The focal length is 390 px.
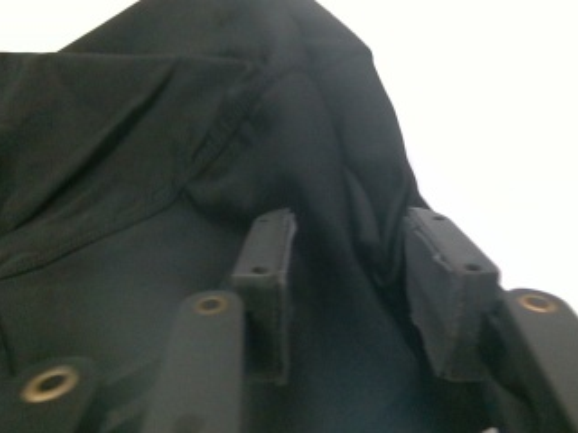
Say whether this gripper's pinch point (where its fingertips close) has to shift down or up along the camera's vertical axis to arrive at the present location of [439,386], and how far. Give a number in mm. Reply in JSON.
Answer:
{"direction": "down", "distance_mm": 37}

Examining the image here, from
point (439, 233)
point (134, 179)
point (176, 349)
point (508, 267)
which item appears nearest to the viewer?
point (176, 349)

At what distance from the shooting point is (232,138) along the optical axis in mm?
156

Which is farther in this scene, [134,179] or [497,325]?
[134,179]

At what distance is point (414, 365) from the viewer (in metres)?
0.099

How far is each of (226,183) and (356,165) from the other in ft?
0.164

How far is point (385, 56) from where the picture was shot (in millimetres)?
180

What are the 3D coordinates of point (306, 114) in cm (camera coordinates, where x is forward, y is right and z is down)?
(13.8, 0.6, -3.6)

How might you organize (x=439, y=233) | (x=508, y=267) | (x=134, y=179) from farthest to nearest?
(x=134, y=179) → (x=508, y=267) → (x=439, y=233)

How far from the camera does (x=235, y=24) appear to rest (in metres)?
0.167

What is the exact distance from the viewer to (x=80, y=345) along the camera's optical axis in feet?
0.444

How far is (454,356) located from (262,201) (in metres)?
0.084

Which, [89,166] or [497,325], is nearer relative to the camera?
[497,325]

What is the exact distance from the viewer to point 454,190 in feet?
0.481

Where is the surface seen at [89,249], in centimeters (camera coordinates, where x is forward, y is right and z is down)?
(15.7, -7.7, 1.3)

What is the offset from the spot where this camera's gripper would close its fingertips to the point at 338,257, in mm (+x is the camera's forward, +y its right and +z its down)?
(6, -1, 6)

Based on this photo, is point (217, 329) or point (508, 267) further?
point (508, 267)

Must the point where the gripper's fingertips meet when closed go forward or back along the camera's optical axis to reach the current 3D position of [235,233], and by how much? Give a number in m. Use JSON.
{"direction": "forward", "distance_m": 0.034}

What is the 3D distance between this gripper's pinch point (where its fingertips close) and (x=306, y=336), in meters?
0.031

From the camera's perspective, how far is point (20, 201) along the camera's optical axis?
17.4 centimetres

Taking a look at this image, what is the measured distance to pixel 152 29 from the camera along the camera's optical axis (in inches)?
7.12

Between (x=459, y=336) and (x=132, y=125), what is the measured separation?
0.508 feet

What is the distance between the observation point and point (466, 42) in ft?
0.565

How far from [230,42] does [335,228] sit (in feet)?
0.318

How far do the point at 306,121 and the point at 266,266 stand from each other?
2.86 inches

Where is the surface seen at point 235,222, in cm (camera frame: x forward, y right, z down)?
(14.6, -1.9, 0.2)

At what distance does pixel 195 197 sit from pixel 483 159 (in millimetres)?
113
